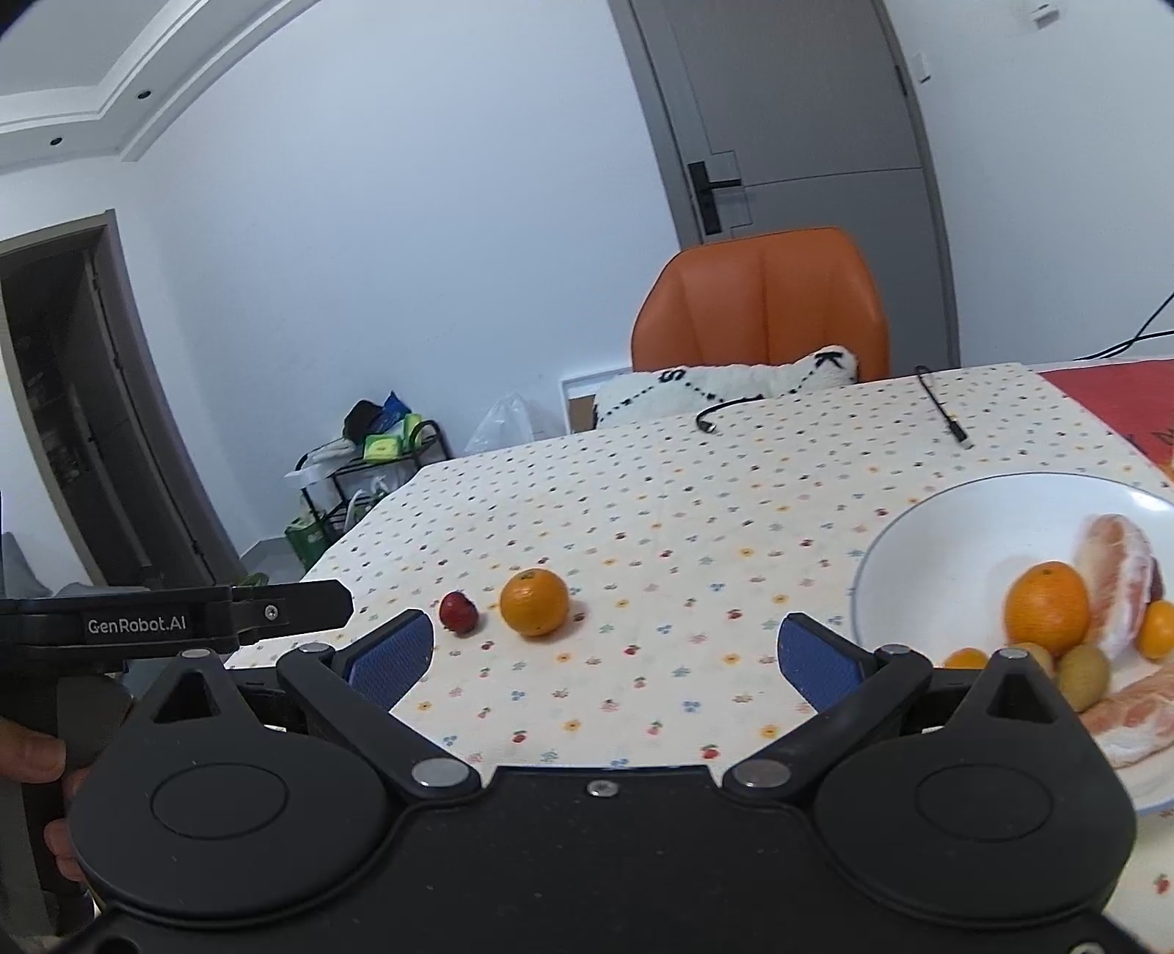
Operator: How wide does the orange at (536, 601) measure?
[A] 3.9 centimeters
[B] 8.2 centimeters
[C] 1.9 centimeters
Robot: A
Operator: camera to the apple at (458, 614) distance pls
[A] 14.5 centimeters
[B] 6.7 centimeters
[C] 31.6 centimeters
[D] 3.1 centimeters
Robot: C
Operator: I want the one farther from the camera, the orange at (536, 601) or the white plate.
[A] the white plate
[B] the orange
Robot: B
